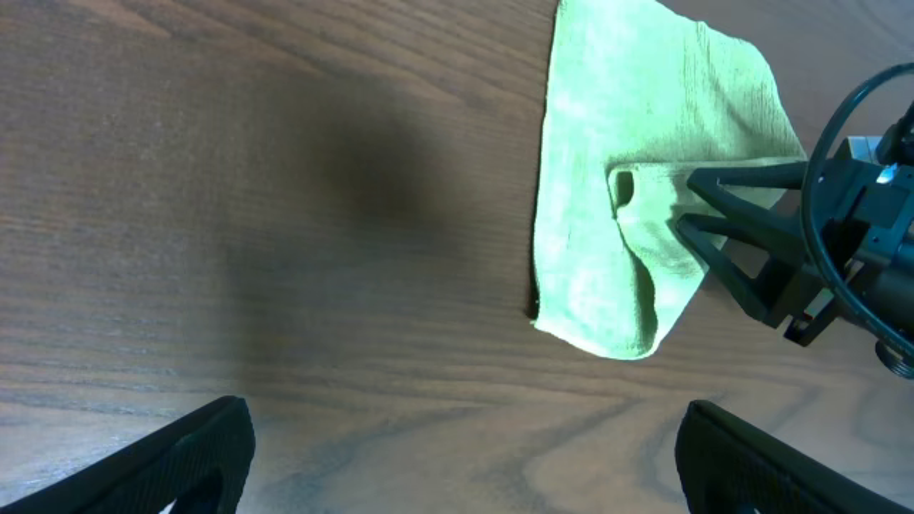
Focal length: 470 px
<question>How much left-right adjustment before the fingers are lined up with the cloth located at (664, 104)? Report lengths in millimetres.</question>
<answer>I'd say 159 millimetres to the right.</answer>
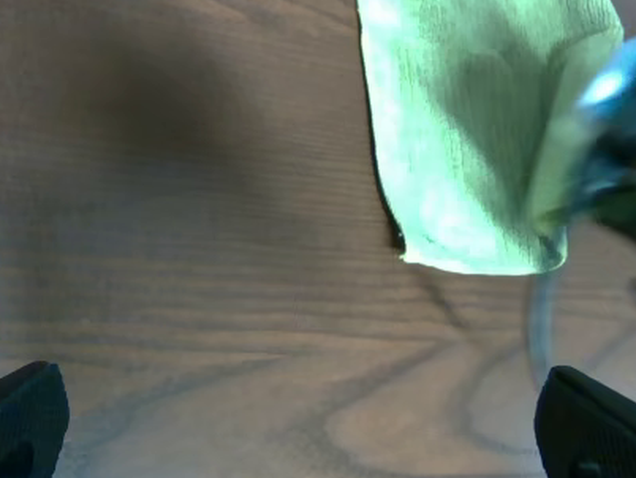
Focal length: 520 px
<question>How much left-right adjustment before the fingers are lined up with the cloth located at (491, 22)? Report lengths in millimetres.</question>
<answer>I'd say 142 millimetres to the right.</answer>
